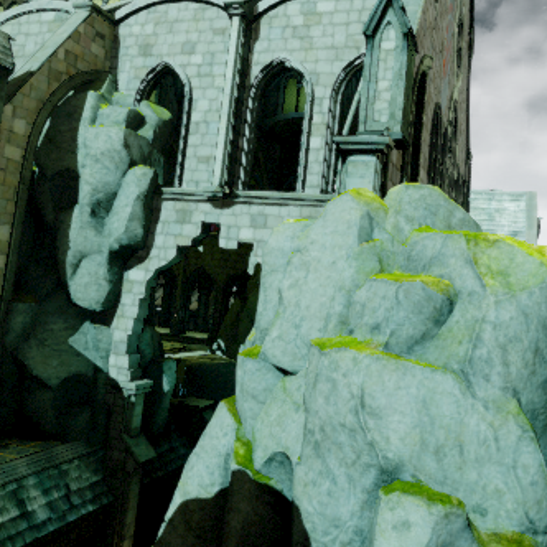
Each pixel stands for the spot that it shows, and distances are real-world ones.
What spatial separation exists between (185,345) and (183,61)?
789 inches

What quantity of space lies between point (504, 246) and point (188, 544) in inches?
316

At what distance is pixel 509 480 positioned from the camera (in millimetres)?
6999

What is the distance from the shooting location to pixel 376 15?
10.7m

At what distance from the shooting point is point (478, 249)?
7974 millimetres

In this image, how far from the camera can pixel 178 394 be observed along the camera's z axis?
28070mm

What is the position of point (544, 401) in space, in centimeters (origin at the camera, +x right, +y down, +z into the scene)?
(405, 189, 757)

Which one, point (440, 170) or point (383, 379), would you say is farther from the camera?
point (440, 170)

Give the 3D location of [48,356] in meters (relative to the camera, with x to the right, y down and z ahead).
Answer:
(-6.98, 2.54, 17.94)

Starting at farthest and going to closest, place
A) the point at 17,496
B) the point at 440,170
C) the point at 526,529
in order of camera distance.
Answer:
1. the point at 440,170
2. the point at 17,496
3. the point at 526,529

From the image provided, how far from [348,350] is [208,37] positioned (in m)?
14.4

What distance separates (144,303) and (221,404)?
8.50 m

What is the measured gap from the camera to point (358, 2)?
1602cm

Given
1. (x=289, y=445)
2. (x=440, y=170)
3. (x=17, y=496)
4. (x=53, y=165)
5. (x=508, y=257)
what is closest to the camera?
(x=508, y=257)

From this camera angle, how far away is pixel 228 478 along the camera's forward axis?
10.7m

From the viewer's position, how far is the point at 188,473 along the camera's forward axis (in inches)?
436

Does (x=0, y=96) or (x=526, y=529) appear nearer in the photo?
(x=526, y=529)

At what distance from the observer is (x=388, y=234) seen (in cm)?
962

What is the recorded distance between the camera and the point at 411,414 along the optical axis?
7285mm

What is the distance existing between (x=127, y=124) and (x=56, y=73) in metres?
2.66

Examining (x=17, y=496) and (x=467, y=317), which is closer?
(x=467, y=317)

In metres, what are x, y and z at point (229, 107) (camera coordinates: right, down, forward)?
(-1.34, -5.41, 17.01)

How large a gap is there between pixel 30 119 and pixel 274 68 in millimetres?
7818
